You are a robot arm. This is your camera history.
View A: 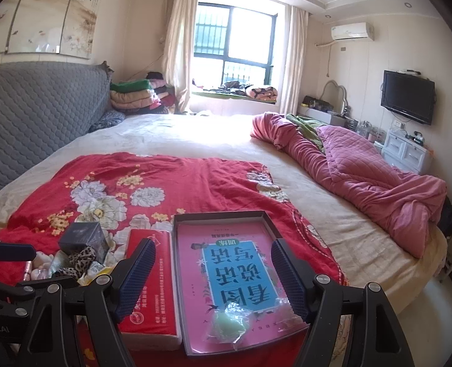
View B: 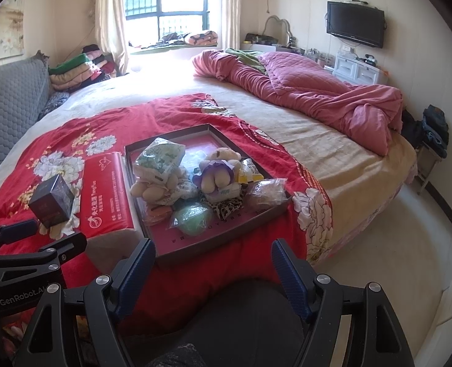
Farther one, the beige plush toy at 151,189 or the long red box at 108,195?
The beige plush toy
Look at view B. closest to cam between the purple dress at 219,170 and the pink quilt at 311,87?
The purple dress
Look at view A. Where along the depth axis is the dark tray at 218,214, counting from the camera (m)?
0.44 metres
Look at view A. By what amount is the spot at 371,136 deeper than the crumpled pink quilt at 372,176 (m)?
1.17 metres
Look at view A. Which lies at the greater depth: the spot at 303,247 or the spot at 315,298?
The spot at 303,247
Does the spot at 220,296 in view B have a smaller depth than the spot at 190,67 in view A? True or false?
True
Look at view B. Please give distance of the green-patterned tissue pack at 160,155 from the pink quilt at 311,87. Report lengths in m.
0.73 metres
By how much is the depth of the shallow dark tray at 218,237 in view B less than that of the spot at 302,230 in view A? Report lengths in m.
0.19 metres
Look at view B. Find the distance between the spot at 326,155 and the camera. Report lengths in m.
0.45 metres
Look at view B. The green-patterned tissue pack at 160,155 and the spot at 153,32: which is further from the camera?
The spot at 153,32
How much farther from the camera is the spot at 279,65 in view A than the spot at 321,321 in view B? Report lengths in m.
2.61 metres
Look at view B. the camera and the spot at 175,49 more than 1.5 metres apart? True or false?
True
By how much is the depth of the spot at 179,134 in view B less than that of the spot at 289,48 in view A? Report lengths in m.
1.94 metres
